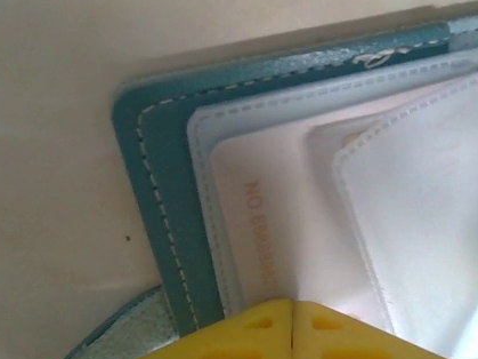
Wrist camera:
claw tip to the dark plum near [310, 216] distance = not visible
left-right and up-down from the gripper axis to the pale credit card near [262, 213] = left by 0.01 m, up by 0.03 m
